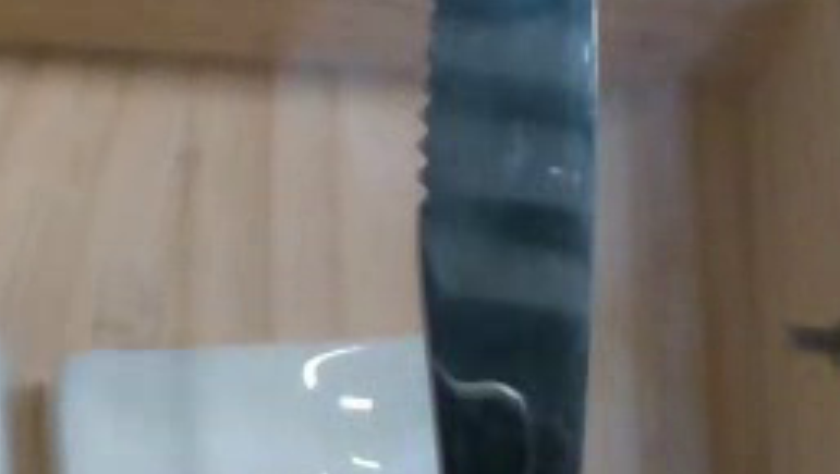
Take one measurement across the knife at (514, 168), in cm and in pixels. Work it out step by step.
Physical size ≈ 1.4 cm
Edges: (427, 167), (594, 170)
Size in the image = √((594 − 427)² + (170 − 167)²) = 167 px
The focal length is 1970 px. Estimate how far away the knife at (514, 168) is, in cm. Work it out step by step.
Distance from the camera = focal length × physical size ÷ size in the image = 1970 × 1.4 ÷ 167 = 16.5 cm
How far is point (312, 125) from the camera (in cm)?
36.0
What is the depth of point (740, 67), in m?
0.36
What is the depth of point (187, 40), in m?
0.36
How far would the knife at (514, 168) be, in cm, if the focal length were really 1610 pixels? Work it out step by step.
Distance from the camera = focal length × physical size ÷ size in the image = 1610 × 1.4 ÷ 167 = 13.5 cm
